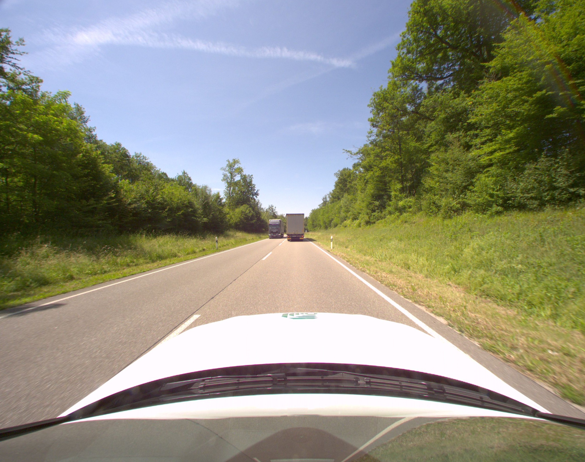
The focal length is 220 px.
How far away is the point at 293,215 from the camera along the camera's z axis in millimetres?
30486

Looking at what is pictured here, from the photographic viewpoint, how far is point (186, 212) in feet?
83.7

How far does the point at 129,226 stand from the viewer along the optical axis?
1760 cm

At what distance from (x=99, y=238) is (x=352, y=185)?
156ft

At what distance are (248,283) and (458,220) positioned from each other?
1232 centimetres

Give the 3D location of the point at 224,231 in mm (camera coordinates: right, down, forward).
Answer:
(-11970, 216, 36338)

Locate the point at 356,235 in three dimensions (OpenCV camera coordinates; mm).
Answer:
(7346, 707, 26799)

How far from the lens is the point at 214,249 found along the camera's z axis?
699 inches

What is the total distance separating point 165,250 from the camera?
1392 centimetres

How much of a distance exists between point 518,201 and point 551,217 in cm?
233

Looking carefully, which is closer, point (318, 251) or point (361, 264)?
point (361, 264)

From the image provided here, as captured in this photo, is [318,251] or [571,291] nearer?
[571,291]

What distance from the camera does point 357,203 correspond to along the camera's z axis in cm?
4164

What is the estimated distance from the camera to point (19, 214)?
460 inches

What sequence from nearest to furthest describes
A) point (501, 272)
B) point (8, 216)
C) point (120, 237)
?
1. point (501, 272)
2. point (8, 216)
3. point (120, 237)

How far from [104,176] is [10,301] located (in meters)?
16.8

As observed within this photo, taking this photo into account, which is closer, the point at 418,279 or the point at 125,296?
the point at 125,296

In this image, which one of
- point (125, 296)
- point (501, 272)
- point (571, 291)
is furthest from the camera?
point (501, 272)

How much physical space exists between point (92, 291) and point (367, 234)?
2147 centimetres

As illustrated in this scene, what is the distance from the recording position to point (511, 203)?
34.0ft

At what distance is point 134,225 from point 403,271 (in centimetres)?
2062

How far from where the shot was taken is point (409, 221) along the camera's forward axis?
20085 mm

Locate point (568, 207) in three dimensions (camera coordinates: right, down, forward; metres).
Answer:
(10.05, -0.82, 8.08)
